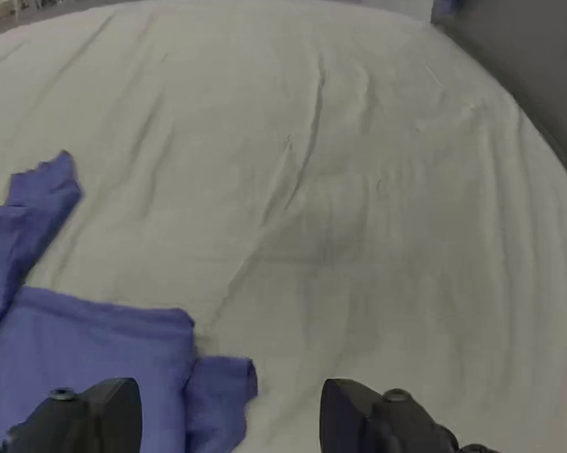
<question>is pixel (239, 68) behind pixel (88, 277) depth-wise
Write 1 for yes and 0 for no.</question>
<answer>1</answer>
<question>Check the photo: how much farther is pixel (351, 48) than pixel (168, 380)?</question>
<answer>368 mm</answer>
<question>How far into the scene is pixel (324, 62), counting from the camera?</question>
<answer>482 mm</answer>
<question>distance from camera to pixel (151, 373)?</question>
<answer>176 mm</answer>
<question>At what distance from the camera does pixel (99, 338) appear?</question>
<answer>185 mm</answer>
